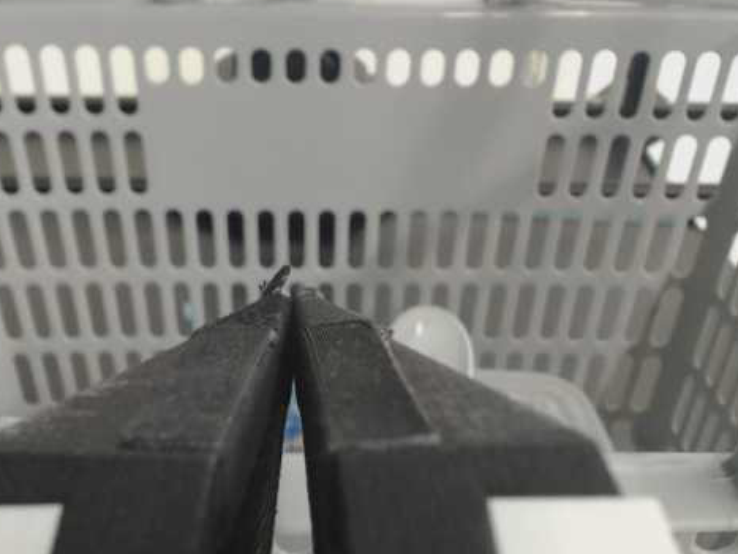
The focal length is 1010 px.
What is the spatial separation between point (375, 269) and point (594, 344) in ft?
0.446

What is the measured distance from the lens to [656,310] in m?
0.553

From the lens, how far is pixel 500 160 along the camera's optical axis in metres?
0.481

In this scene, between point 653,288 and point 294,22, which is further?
point 653,288

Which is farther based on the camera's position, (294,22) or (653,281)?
(653,281)

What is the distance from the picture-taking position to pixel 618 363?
57.5 centimetres

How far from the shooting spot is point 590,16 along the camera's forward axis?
42.0 centimetres

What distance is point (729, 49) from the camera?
1.450ft

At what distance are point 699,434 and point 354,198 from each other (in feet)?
0.732

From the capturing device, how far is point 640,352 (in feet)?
1.867

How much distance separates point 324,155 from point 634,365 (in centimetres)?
22.3

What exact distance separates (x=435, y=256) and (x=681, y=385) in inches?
6.20

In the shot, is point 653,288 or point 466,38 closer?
point 466,38

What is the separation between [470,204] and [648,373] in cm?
16.1

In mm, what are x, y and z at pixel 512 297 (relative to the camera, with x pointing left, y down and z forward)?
(-76, 11, 540)

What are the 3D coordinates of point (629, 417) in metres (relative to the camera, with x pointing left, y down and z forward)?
(-0.148, 0.080, 0.582)

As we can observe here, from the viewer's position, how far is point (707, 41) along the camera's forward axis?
438 mm

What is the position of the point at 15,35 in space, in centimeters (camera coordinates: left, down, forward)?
(14.7, -10.0, 40.9)

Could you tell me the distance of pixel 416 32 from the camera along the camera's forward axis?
16.54 inches

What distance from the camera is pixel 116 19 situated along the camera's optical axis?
0.408 m

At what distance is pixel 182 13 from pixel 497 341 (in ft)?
0.820
